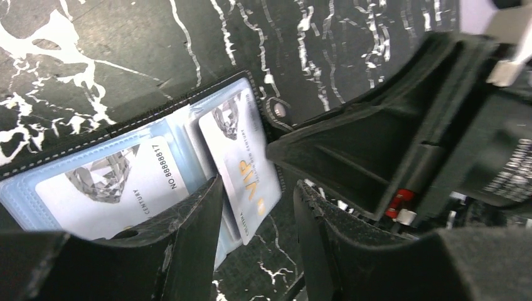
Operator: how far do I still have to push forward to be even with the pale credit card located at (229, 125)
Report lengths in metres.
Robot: 0.038 metres
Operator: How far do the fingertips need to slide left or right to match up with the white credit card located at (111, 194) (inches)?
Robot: left 2.7 inches
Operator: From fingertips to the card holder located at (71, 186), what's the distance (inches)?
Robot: 3.4 inches
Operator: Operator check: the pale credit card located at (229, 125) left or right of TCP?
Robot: left
